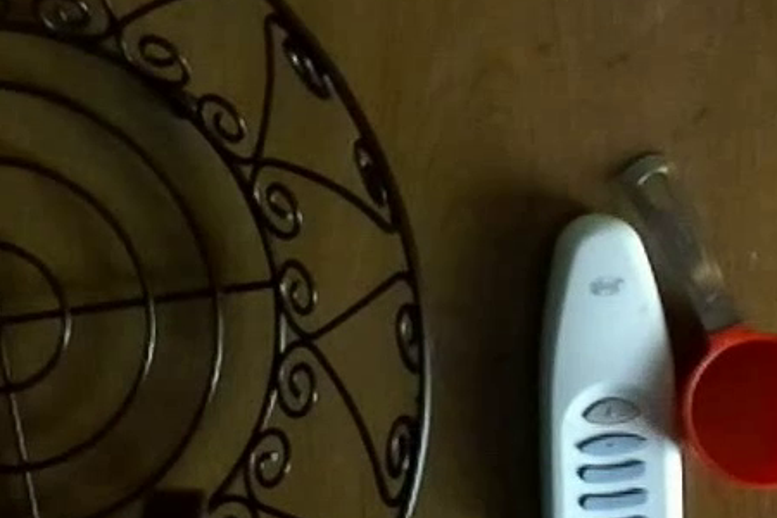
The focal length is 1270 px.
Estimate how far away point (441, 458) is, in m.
0.48
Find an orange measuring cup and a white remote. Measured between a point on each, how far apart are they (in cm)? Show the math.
Orange measuring cup: pixel (764, 396), depth ~ 43.2 cm
White remote: pixel (610, 473), depth ~ 45.2 cm
Offset in the image plane ~ 5.5 cm
Depth offset = 45.2 - 43.2 = 2.0 cm
Total distance = sqrt(offset in the image plane**2 + depth offset**2) = sqrt(5.5**2 + 2.0**2) = 5.9 cm
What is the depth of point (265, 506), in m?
0.46
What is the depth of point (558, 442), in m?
0.45
